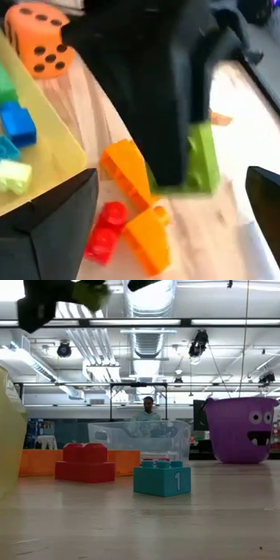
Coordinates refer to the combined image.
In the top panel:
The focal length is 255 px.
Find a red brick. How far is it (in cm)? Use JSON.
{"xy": [104, 228], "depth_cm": 26.7}
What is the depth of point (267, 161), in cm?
48.1
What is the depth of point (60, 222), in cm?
7.2
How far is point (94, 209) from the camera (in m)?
0.101
